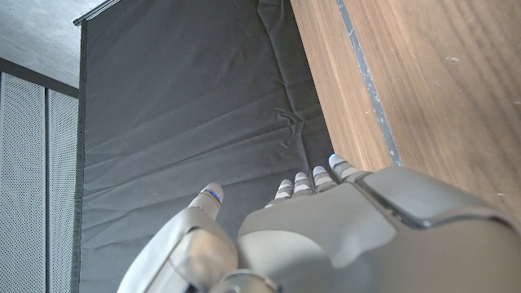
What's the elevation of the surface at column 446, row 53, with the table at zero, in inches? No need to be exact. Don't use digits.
Zero inches.
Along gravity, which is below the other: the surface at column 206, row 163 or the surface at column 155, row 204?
The surface at column 206, row 163.
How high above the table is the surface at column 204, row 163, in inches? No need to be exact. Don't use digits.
Fourteen inches.
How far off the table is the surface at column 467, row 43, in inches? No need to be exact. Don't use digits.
Zero inches.
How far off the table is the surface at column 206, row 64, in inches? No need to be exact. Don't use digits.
Twelve inches.
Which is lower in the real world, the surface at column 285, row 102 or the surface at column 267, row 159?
The surface at column 285, row 102.
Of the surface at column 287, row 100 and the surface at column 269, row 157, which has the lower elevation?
The surface at column 287, row 100.
